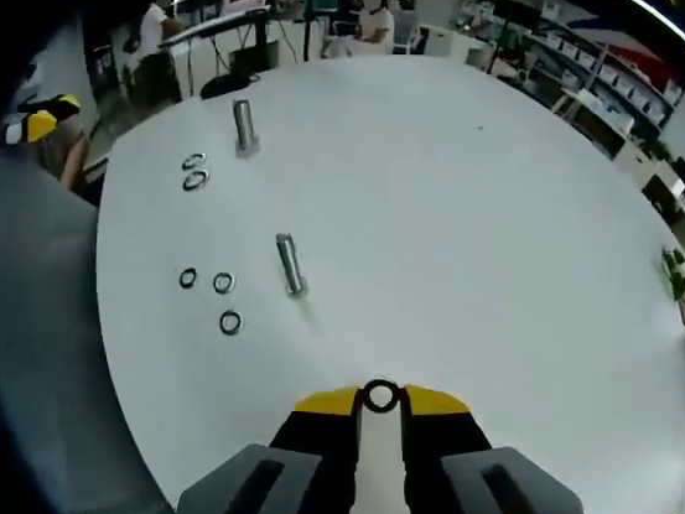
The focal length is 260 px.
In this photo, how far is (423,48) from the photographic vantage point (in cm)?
254.2

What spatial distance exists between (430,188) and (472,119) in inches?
10.56

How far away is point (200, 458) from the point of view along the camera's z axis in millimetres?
119

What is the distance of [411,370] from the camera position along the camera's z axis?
0.162 metres

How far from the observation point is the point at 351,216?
0.779 feet

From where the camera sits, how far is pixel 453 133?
0.351m

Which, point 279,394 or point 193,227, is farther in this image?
point 193,227

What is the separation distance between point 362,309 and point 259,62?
0.955 m

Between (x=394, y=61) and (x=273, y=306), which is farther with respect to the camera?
(x=394, y=61)

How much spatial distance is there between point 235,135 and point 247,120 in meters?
0.077

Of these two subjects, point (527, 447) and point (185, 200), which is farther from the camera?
point (185, 200)

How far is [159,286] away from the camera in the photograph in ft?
0.627

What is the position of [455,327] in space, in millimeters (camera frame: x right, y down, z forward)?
(84, 53, 180)

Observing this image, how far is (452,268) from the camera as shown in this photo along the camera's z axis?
210mm

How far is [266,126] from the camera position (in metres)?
0.334

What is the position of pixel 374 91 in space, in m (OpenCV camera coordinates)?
(0.053, -0.322, 0.431)

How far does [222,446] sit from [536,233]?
361 mm
